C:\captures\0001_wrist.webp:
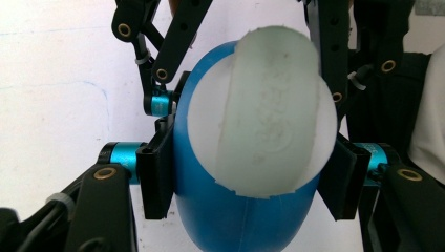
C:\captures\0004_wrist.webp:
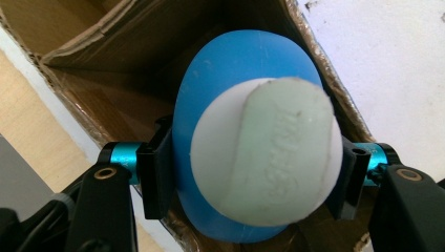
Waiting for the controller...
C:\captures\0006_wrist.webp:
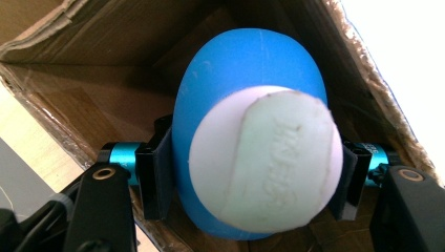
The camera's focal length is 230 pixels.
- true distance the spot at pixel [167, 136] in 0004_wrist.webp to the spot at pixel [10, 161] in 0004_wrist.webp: 30.2 cm
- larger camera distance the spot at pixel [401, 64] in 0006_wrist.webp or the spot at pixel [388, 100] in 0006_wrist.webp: the spot at pixel [401, 64] in 0006_wrist.webp
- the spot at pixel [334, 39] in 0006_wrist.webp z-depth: 7.9 cm
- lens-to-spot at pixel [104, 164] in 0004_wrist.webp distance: 7.5 cm
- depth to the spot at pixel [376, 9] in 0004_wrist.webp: 24.0 cm
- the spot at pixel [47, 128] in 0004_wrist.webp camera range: 26.0 cm
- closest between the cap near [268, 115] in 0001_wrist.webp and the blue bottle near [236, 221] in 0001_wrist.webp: the cap
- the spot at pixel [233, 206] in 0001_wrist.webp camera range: 7.9 cm
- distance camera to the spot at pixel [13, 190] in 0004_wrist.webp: 27.9 cm
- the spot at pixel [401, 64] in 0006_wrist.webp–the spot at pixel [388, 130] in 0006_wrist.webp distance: 19.1 cm
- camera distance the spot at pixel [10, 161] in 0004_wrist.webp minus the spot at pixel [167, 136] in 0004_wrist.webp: 18.7 cm
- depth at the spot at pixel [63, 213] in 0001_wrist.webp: 6.5 cm
